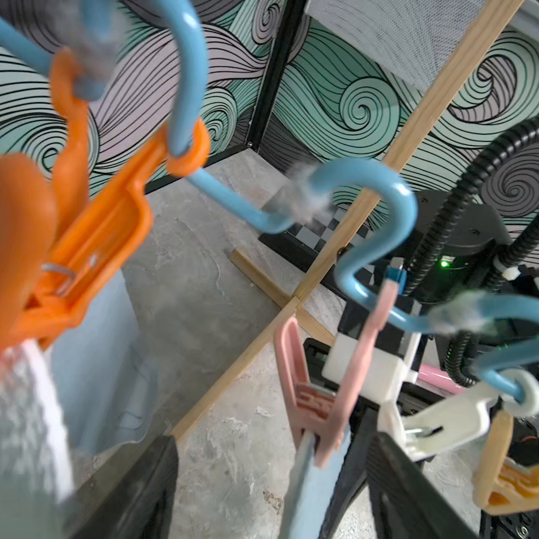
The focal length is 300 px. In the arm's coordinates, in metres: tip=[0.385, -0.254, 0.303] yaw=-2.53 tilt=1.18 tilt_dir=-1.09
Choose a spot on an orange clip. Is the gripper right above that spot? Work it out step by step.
Orange clip: pixel (25, 290)
Going straight down, the gripper lands at: (184, 513)
Offset right in the picture ≈ -0.064 m
Offset up in the picture ≈ 0.013 m
Picture right, in the arm's axes = (cos(yaw), sin(yaw)) = (cos(-2.53), sin(-2.53)) = (-0.819, -0.574)
Picture up, in the arm's axes = (-sin(yaw), cos(yaw)) = (0.574, -0.819)
Move = offset right × picture right + offset up × picture up = -0.064 × (-0.819, -0.574) + 0.013 × (0.574, -0.819) = (0.060, 0.026) m
New position = tip + move = (0.385, -0.254) + (0.060, 0.026) = (0.445, -0.228) m
Distance to move = √(0.060² + 0.026²) = 0.065 m
Lined up (within 0.02 m)? 0.065 ≥ 0.02, so no
